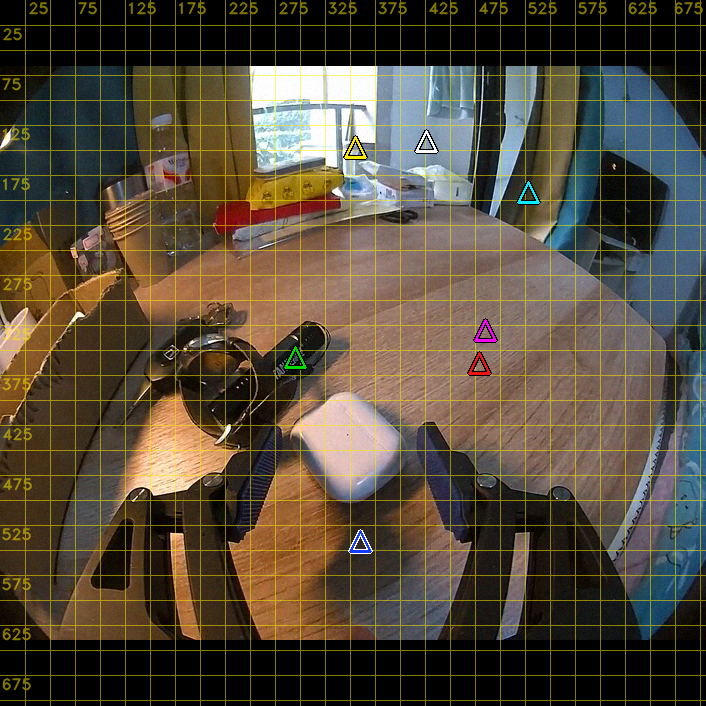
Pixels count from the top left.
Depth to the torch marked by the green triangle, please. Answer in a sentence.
The camera depth at the torch marked by the green triangle is 16.1 cm.

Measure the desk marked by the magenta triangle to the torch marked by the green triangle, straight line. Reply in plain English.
Straight-line distance, the desk marked by the magenta triangle to the torch marked by the green triangle: 14.5 cm.

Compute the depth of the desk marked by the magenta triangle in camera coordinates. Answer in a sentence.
The range from the camera to the desk marked by the magenta triangle is 19.7 cm.

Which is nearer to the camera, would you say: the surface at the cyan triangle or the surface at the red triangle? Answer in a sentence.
Comparing how far the surface at the cyan triangle and the surface at the red triangle are from the camera, the nearer is the surface at the red triangle.

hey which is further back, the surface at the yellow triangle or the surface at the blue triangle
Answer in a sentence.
Seen from the camera, of the surface at the yellow triangle and the surface at the blue triangle the further one is the surface at the yellow triangle.

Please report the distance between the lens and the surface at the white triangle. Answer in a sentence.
The surface at the white triangle appears at a camera distance of 170.7 cm.

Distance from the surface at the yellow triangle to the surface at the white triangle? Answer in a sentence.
The real-world distance between the surface at the white triangle and the surface at the yellow triangle is approximately 63.6 cm.

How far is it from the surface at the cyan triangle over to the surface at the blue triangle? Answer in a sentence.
distance from the surface at the cyan triangle to the surface at the blue triangle is roughly 105.2 cm

